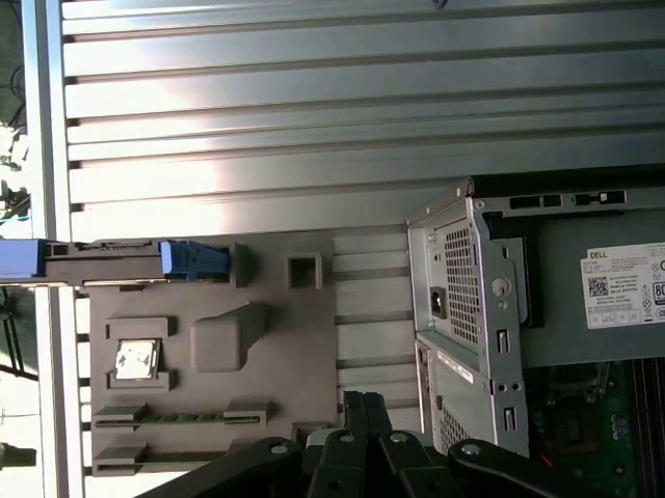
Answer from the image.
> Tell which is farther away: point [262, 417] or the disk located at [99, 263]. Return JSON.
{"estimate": "point [262, 417]"}
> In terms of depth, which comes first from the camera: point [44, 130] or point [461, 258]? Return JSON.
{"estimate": "point [461, 258]"}
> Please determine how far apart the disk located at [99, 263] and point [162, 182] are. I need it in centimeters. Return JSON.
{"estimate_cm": 17.6}
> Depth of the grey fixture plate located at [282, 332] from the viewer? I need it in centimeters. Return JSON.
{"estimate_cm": 36.7}
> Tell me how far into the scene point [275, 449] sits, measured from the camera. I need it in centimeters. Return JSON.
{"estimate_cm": 10.4}
